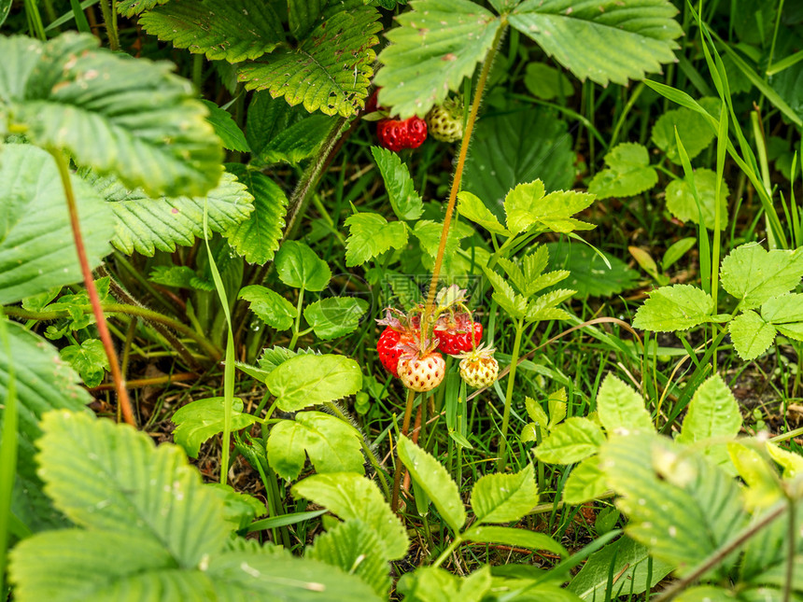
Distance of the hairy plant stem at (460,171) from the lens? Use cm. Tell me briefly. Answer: Looks like 33.5cm.
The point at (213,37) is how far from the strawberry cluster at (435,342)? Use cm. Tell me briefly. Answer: The distance is about 13.6cm.
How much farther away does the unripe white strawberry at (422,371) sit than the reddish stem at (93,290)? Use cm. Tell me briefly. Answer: Depth difference is 5.8cm.
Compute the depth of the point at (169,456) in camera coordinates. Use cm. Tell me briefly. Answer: About 27.4cm.
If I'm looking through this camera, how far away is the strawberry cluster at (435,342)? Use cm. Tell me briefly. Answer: About 35.7cm from the camera.
